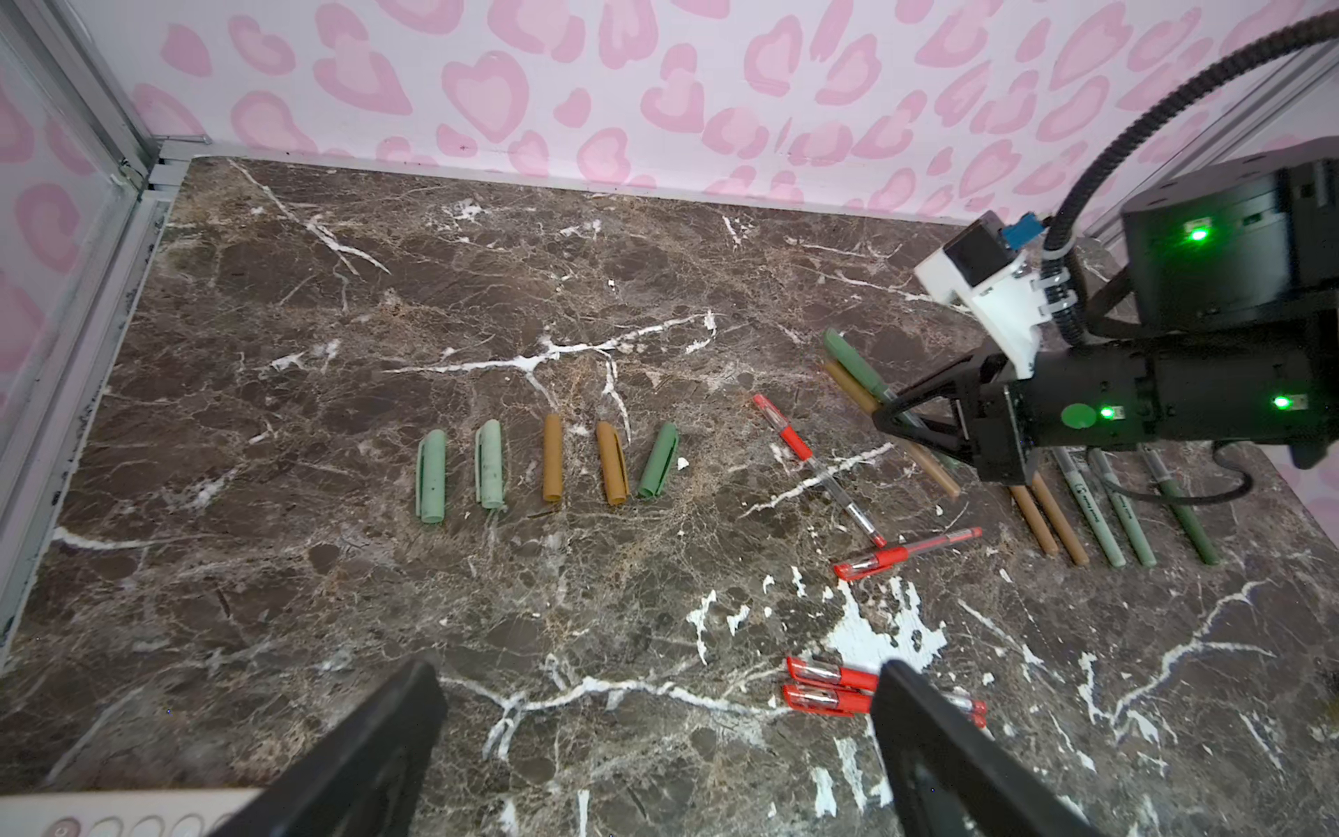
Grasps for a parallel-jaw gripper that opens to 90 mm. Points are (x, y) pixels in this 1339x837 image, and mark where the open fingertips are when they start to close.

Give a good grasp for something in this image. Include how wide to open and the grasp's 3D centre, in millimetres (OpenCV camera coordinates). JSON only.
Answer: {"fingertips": [[610, 416], [615, 519]], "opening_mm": 76, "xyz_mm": [-31, 33, 346]}

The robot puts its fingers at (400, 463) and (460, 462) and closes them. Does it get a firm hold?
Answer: Yes

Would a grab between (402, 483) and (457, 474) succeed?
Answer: Yes

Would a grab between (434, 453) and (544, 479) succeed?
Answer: No

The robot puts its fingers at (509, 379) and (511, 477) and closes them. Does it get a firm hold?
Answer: No

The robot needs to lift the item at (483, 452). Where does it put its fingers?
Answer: [[457, 468], [518, 464]]

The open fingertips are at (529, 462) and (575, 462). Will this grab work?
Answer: Yes

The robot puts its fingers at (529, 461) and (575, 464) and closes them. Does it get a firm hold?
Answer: Yes

